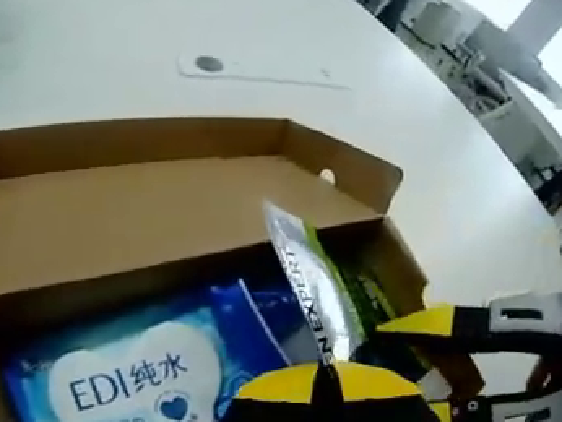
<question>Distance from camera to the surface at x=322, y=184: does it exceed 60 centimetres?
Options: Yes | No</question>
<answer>No</answer>
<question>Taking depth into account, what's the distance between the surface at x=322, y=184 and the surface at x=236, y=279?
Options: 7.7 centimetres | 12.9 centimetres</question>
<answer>12.9 centimetres</answer>
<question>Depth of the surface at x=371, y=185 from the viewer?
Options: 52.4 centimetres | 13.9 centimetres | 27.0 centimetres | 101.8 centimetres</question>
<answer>27.0 centimetres</answer>
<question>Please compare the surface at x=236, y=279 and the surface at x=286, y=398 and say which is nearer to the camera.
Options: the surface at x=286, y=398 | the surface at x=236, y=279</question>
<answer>the surface at x=286, y=398</answer>
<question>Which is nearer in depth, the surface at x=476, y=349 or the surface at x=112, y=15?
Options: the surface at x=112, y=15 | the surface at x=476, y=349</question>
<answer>the surface at x=476, y=349</answer>
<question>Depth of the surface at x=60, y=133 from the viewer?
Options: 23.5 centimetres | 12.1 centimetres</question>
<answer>23.5 centimetres</answer>
